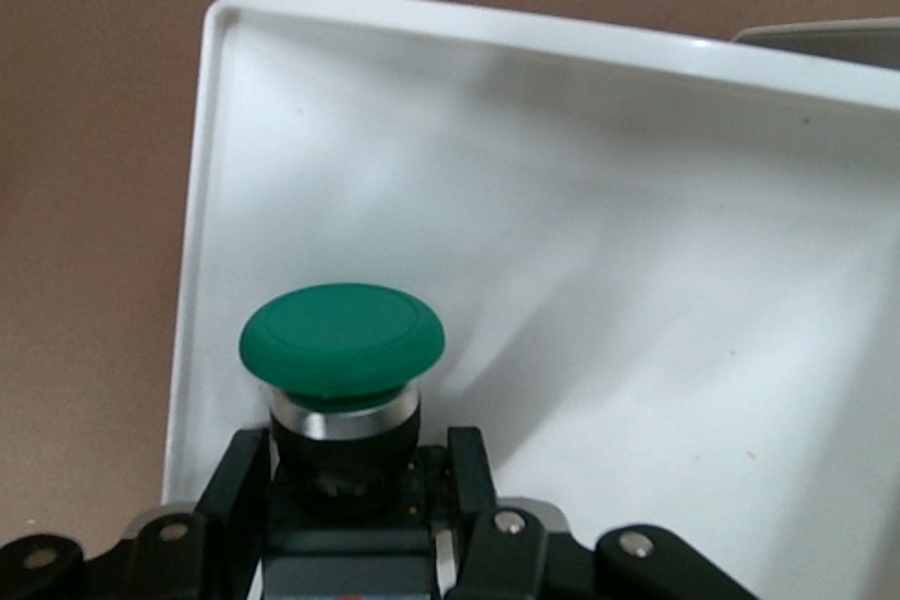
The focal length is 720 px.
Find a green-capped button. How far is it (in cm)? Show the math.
Pixel: (328, 341)
Opposite edges: (240, 341), (442, 341)
Size in the image = 442 - 240 = 202 px
Real size: about 3.7 cm
Depth = focal length * real size / size in the image = 720 * 3.7 / 202 = 13.2 cm
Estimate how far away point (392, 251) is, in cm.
14.7
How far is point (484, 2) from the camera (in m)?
0.218
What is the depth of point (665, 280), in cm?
14.8
